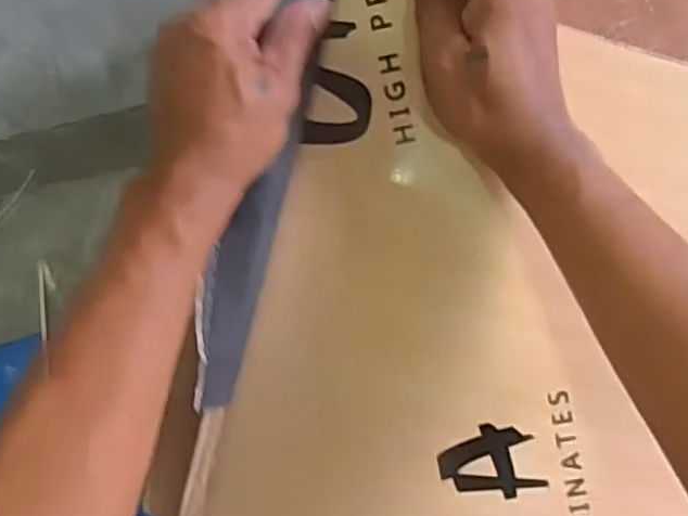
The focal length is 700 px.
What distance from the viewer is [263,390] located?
1.422 ft

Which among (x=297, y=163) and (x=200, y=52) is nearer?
(x=200, y=52)

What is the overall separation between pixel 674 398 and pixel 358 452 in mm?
195

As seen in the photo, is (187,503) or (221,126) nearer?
(221,126)

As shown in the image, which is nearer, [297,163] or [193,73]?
[193,73]

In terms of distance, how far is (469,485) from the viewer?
453 millimetres

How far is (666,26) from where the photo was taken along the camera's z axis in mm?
448

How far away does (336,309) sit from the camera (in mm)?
443

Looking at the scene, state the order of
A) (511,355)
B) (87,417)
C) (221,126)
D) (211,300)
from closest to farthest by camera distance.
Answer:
1. (87,417)
2. (221,126)
3. (211,300)
4. (511,355)

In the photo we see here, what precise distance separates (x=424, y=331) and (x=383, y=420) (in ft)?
0.20

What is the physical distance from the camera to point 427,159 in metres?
0.43

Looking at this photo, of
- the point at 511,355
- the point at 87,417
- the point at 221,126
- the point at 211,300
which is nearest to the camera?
the point at 87,417

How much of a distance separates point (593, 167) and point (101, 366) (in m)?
0.26

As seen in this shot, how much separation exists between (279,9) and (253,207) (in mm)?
111

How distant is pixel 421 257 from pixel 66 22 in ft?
3.38

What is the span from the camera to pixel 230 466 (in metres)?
0.43

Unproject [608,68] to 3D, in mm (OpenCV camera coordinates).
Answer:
(156, -113, 424)

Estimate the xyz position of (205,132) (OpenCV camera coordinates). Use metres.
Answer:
(-0.071, -0.064, 0.351)

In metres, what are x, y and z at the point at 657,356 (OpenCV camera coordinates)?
(0.140, 0.044, 0.325)

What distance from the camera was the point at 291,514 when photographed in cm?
43.3

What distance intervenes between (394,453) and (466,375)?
67 millimetres

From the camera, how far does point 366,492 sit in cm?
44.5

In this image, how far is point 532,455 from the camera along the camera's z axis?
1.486ft
